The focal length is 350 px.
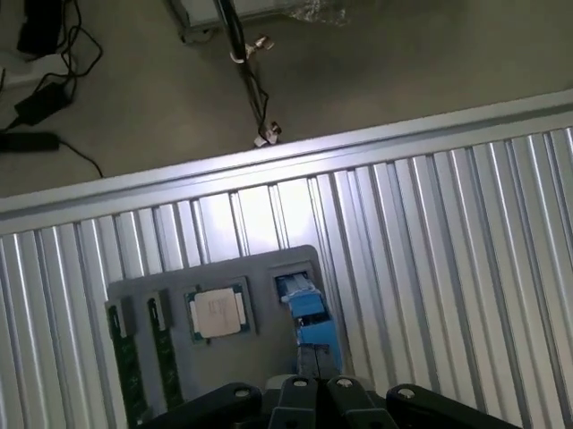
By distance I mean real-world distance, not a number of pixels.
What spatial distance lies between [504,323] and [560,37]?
1.344 m

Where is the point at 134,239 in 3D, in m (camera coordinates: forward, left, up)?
(0.346, 0.149, -0.021)

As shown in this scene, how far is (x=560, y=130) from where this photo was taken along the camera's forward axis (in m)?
0.351

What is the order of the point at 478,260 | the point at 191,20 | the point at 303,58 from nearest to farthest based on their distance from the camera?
the point at 478,260 → the point at 191,20 → the point at 303,58

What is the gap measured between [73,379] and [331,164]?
1.077ft

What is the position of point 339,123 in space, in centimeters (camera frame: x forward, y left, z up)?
(117.6, -18.0, 31.7)

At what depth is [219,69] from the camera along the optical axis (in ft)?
3.929

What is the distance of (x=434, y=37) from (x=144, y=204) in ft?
4.055

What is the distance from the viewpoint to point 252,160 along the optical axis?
0.348m

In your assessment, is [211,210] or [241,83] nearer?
[211,210]

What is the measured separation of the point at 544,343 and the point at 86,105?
4.456 feet

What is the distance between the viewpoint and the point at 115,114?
1.187 m

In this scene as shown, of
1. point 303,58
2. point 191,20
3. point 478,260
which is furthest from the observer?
point 303,58

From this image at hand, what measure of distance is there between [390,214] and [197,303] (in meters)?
0.203

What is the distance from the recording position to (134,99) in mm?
1189

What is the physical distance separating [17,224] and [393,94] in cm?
113.3

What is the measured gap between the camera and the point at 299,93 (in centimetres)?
118.3

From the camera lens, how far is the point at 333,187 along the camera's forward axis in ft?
1.145

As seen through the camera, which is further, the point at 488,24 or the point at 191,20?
the point at 488,24

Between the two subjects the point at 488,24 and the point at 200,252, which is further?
the point at 488,24

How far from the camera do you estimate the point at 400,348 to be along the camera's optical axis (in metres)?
0.339

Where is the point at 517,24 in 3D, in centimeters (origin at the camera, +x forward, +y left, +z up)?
(120.7, -80.3, 67.3)

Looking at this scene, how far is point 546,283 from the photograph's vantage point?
1.119 ft
